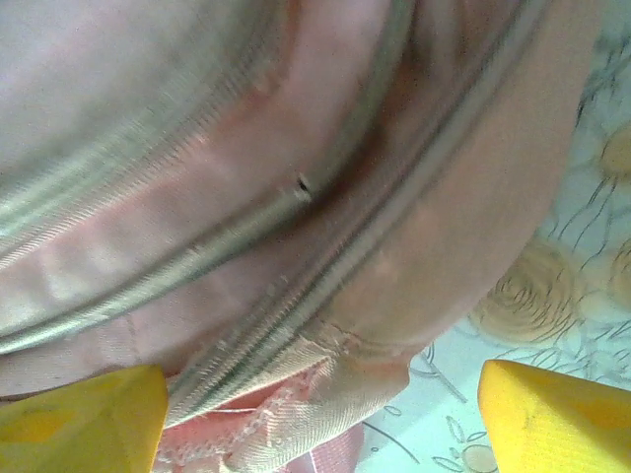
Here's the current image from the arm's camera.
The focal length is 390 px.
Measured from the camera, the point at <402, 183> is 3.5 in away.
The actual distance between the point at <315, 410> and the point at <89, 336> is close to 3.2 in.
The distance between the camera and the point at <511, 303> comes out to 5.3 in.
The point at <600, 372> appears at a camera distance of 4.9 in.
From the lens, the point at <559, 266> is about 5.1 in away.
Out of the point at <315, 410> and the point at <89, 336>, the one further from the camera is the point at <89, 336>.
